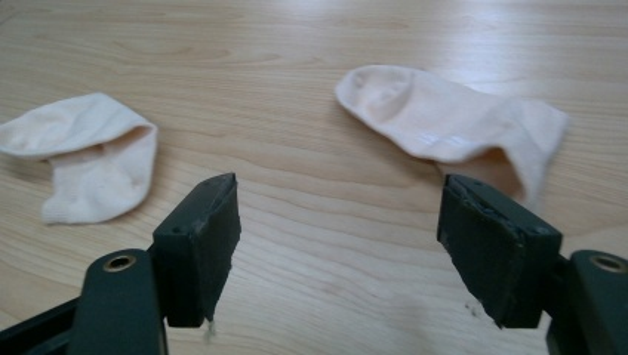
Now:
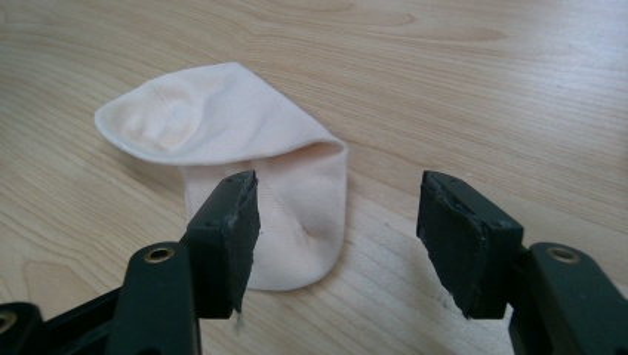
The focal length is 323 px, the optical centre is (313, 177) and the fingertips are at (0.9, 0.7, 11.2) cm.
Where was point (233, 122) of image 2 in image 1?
[88, 125]
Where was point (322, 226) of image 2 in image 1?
[140, 176]
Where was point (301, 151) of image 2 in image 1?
[130, 134]
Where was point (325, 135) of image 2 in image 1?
[142, 122]
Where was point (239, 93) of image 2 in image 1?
[96, 109]
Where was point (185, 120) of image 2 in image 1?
[59, 133]
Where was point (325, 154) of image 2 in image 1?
[144, 134]
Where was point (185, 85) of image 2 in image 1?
[59, 110]
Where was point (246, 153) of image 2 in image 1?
[92, 140]
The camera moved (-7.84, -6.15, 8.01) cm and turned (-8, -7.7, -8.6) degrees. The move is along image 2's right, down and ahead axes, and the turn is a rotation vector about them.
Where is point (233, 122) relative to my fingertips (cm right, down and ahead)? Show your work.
Match in image 1: (88, 125)
Lens distortion: small
Corrected for the turn = (88, 125) rotated by (8, 7.7, 8.6) degrees = (153, 54)
Disparity in x = 153 − 233 = -80 px
Pixels from centre = 153 − 313 = -160 px
Depth = (focal length × move right − pixels from centre × move ahead) / disparity = (323 × (-7.84) − (-160) × 8.01) / (-80) = (-2532.32 − (-1281.6)) / (-80) = -1250.72 / (-80) = 15.6 cm
Right of the camera = (x − centre x) × depth / focal length = (233 − 313) × 15.6 / 323 = -3.9 cm
Down from the camera = (y − centre y) × depth / focal length = (122 − 177) × 15.6 / 323 = -2.7 cm
From the fingertips = (right, down, depth) − fingertips = (-3.9, -2.7, 15.6) − (0.9, 0.7, 11.2) = (-4.8, -3.4, 4.4) cm
Is that point where the fingertips would close? no
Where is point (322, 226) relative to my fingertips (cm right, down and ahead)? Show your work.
Match in image 1: (140, 176)
Lens distortion: small
Corrected for the turn = (140, 176) rotated by (8, 7.7, 8.6) degrees = (195, 110)
Disparity in x = 195 − 322 = -127 px
Pixels from centre = 195 − 313 = -118 px
Depth = (focal length × move right − pixels from centre × move ahead) / disparity = (323 × (-7.84) − (-118) × 8.01) / (-127) = (-2532.32 − (-945.18)) / (-127) = -1587.14 / (-127) = 12.5 cm
Right of the camera = (x − centre x) × depth / focal length = (322 − 313) × 12.5 / 323 = 0.3 cm
Down from the camera = (y − centre y) × depth / focal length = (226 − 177) × 12.5 / 323 = 1.9 cm
From the fingertips = (right, down, depth) − fingertips = (0.3, 1.9, 12.5) − (0.9, 0.7, 11.2) = (-0.6, 1.2, 1.3) cm
Is that point where the fingertips would close? maybe
